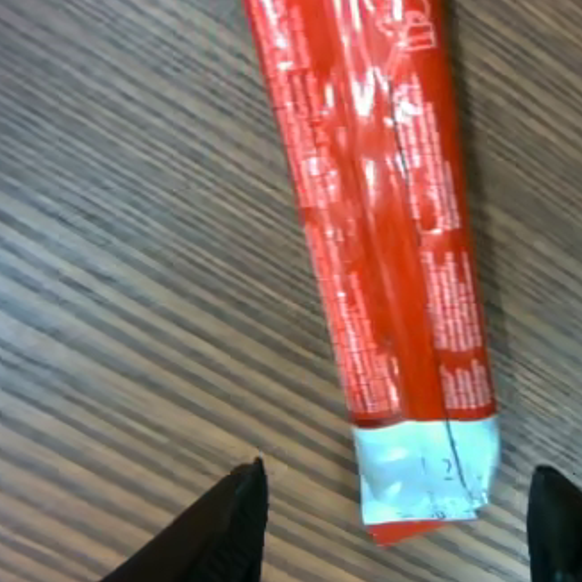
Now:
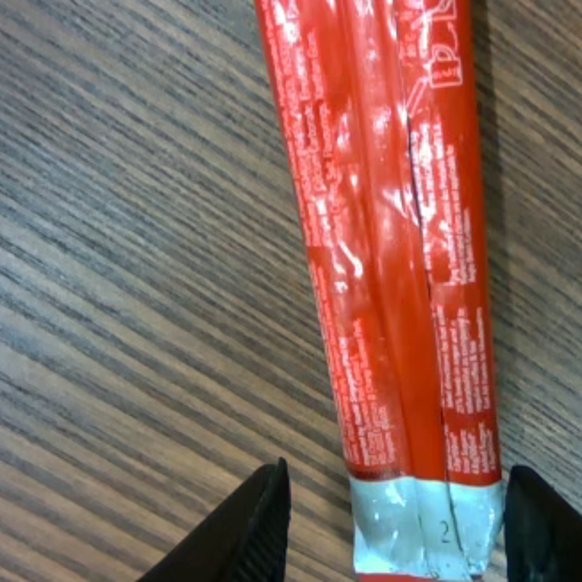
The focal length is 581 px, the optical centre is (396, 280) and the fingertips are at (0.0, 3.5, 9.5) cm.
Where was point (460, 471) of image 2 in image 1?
[458, 407]
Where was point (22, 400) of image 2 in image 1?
[31, 371]
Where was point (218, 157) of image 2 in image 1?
[205, 131]
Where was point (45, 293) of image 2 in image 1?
[48, 266]
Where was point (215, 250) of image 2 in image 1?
[205, 219]
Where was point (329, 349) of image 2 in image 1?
[327, 303]
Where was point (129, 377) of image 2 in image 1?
[130, 344]
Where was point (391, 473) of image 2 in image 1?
[393, 419]
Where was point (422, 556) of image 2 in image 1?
[427, 497]
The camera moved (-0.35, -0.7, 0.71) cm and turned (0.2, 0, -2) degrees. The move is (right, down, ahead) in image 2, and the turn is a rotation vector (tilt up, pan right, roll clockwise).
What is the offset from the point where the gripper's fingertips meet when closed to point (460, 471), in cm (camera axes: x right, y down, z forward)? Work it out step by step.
Match in image 1: (458, 407)
Lens distortion: small
Without the rotation = (458, 407) rotated by (-0.2, 0, 2) degrees = (454, 411)
Disparity in y = 411 - 471 = -60 px
Pixels from centre = 411 - 280 = 131 px
Depth = (focal length * move down - pixels from centre * move ahead) / disparity = (581 * (-0.7) - 131 * 0.71) / (-60) = (-406.7 - 93.01) / (-60) = -499.71 / (-60) = 8.3 cm
Right of the camera = (x - centre x) * depth / focal length = (460 - 396) * 8.3 / 581 = 0.9 cm
Down from the camera = (y - centre y) * depth / focal length = (471 - 280) * 8.3 / 581 = 2.7 cm
Offset = (right, down, depth) - fingertips = (0.9, 2.7, 8.3) - (0.0, 3.5, 9.5) = (0.9, -0.8, -1.2) cm
Between the fingers? maybe
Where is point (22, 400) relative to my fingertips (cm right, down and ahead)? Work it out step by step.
Match in image 1: (31, 371)
Lens distortion: small
Without the rotation = (31, 371) rotated by (-0.2, 0, 2) degrees = (28, 360)
Disparity in y = 360 - 400 = -40 px
Pixels from centre = 360 - 280 = 80 px
Depth = (focal length * move down - pixels from centre * move ahead) / disparity = (581 * (-0.7) - 80 * 0.71) / (-40) = (-406.7 - 56.8) / (-40) = -463.5 / (-40) = 11.6 cm
Right of the camera = (x - centre x) * depth / focal length = (22 - 396) * 11.6 / 581 = -7.5 cm
Down from the camera = (y - centre y) * depth / focal length = (400 - 280) * 11.6 / 581 = 2.4 cm
Offset = (right, down, depth) - fingertips = (-7.5, 2.4, 11.6) - (0.0, 3.5, 9.5) = (-7.5, -1.1, 2.1) cm
Between the fingers? no
